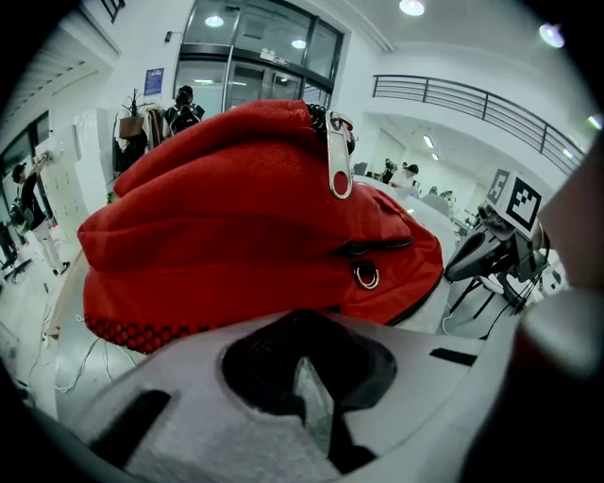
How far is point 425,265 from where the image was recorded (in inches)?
6.26

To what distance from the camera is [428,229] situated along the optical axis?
13.69 inches

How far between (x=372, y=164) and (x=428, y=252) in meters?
5.965

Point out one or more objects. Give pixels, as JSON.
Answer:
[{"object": "small D-ring", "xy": [366, 274]}]

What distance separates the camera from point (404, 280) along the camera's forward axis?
14.3 centimetres

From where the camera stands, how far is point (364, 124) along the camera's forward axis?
343.9 cm

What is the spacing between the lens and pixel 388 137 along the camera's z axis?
4.241 meters

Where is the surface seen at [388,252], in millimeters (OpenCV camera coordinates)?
(107, 14, 161)

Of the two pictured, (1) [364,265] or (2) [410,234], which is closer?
(1) [364,265]

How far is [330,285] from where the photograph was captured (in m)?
0.117

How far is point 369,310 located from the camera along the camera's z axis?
0.380ft

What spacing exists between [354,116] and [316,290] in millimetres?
4849

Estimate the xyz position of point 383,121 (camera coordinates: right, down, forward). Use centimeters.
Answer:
(257.9, -379.6, 333.9)

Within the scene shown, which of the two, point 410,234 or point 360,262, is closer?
point 360,262

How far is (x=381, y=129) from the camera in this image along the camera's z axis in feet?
12.699

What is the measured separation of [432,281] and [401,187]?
278.9cm

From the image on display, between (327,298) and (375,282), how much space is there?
0.055 metres
